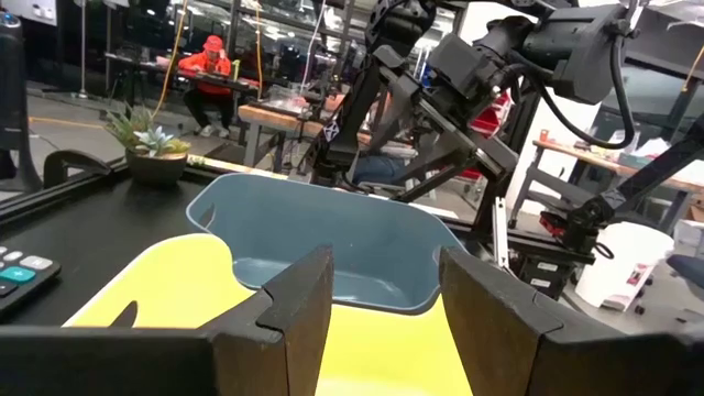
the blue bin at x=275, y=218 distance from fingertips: 39.3 cm.
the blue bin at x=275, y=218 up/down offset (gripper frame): 13.1 cm down.
